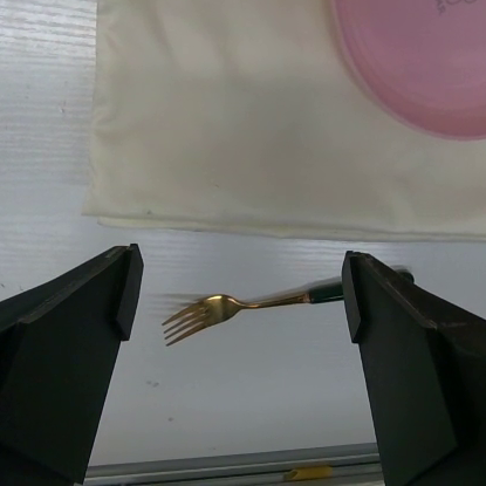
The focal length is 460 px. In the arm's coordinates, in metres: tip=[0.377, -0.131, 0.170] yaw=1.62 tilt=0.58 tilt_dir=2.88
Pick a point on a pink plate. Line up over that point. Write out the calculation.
Pink plate: at (474, 26)
Where the gripper would land: (202, 159)
Gap right in the picture ≈ 0.173 m
Gap up in the picture ≈ 0.080 m
Picture right, in the arm's axes = (cos(yaw), sin(yaw)) = (cos(1.62), sin(1.62)) = (-0.049, 0.999)
Picture up, in the arm's axes = (-sin(yaw), cos(yaw)) = (-0.999, -0.049)
Move = gap right × picture right + gap up × picture up = 0.173 × (-0.049, 0.999) + 0.080 × (-0.999, -0.049) = (-0.088, 0.169) m
Goal = tip + move = (0.377, -0.131) + (-0.088, 0.169) = (0.289, 0.038) m
Length of the move = √((-0.088)² + 0.169²) = 0.191 m
Already lined up (within 0.02 m)? 0.191 ≥ 0.02, so no
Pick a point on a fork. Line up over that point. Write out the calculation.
Fork: at (214, 309)
Where the gripper would land: (202, 159)
Gap right in the picture ≈ 0.005 m
Gap up in the picture ≈ -0.115 m
Picture right, in the arm's axes = (cos(yaw), sin(yaw)) = (cos(1.62), sin(1.62)) = (-0.049, 0.999)
Picture up, in the arm's axes = (-sin(yaw), cos(yaw)) = (-0.999, -0.049)
Move = gap right × picture right + gap up × picture up = 0.005 × (-0.049, 0.999) + (-0.115) × (-0.999, -0.049) = (0.115, 0.011) m
Goal = tip + move = (0.377, -0.131) + (0.115, 0.011) = (0.492, -0.120) m
Length of the move = √(0.115² + 0.011²) = 0.116 m
Already lined up (within 0.02 m)? 0.116 ≥ 0.02, so no
